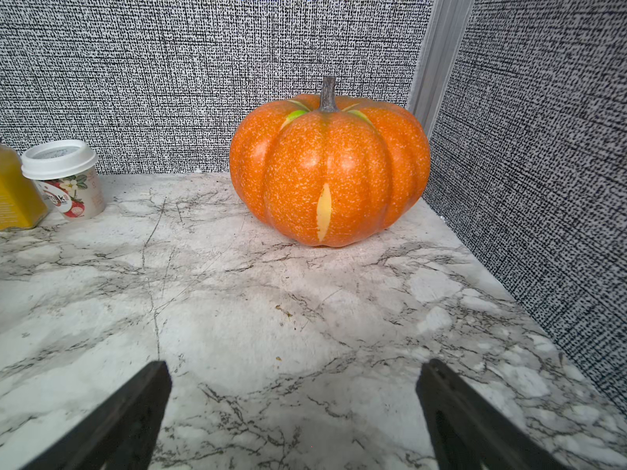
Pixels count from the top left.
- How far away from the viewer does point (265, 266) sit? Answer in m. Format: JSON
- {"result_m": 0.287}
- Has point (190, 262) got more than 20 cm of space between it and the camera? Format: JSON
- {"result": true}
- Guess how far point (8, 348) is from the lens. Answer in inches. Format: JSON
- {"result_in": 7.7}
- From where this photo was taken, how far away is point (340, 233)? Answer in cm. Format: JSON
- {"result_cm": 26.1}
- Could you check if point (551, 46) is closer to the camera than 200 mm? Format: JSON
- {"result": false}
